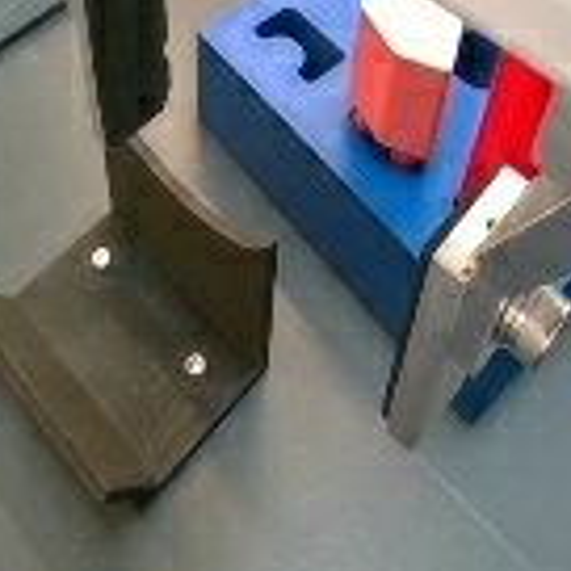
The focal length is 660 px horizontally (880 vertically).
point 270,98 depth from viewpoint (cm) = 37.4
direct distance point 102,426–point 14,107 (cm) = 20.9
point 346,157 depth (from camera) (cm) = 35.4
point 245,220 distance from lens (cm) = 39.6
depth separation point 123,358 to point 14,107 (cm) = 9.7
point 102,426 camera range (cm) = 30.6
